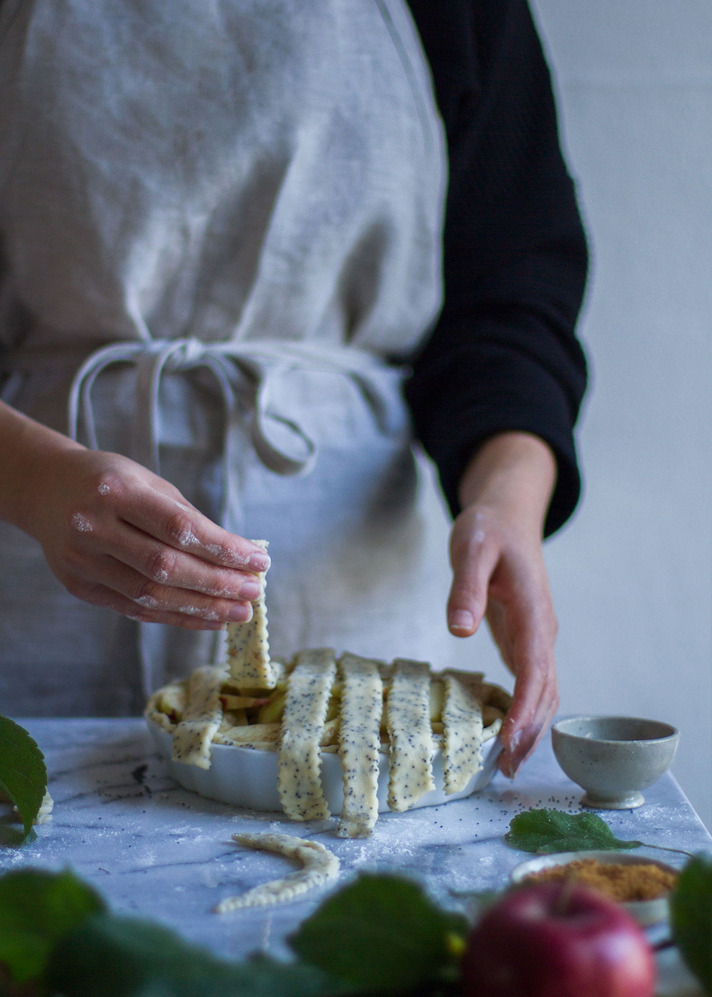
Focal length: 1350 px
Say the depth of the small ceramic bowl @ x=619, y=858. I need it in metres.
Estimated at 0.825 m.

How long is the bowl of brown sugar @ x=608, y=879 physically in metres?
0.089 m end to end.

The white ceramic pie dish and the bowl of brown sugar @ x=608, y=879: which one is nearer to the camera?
The bowl of brown sugar, I think.

